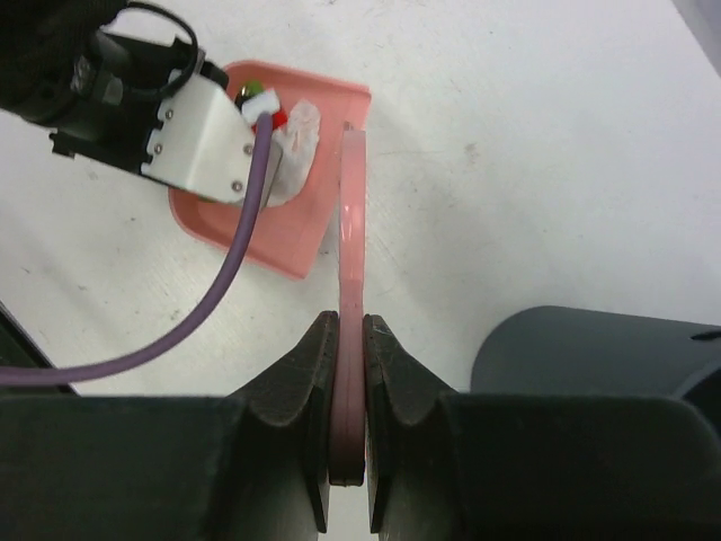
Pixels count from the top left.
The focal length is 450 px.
<question>What's the camera depth reading for the point at <436, 330> in centimeters? Format: JSON</question>
<answer>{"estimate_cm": 43.8}</answer>
<question>Answer this for the image: the point at <499, 30> closer to the camera than the point at <655, 356>? Format: JSON</question>
<answer>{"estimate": false}</answer>
<question>Estimate how far from the lens the point at <268, 142> is. (Unit: centimeters) Format: JSON</question>
<answer>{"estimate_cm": 20.5}</answer>
<question>the depth at the point at <411, 156> in centimeters? Format: JSON</question>
<answer>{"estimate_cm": 42.9}</answer>
<question>Depth reading at the point at <205, 392> in centimeters? Format: JSON</question>
<answer>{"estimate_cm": 42.3}</answer>
<question>How far are the point at <436, 330> and the point at <411, 156> from each other in centimeters? Format: JSON</question>
<answer>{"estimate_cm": 17.2}</answer>
<question>please estimate depth for the point at <217, 469>
(Unit: centimeters) Format: JSON</question>
<answer>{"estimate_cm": 3.0}</answer>
